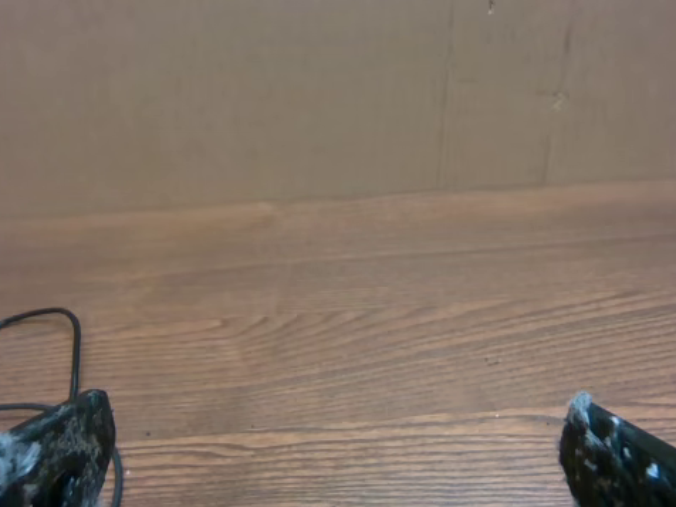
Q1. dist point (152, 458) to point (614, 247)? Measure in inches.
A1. About 18.1 in

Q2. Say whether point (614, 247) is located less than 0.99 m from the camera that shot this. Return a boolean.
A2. True

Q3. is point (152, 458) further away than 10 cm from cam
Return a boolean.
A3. True

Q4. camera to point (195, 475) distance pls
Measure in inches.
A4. About 10.6 in

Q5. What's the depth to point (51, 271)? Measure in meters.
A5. About 0.484 m

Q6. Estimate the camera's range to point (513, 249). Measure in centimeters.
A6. About 47.8 cm

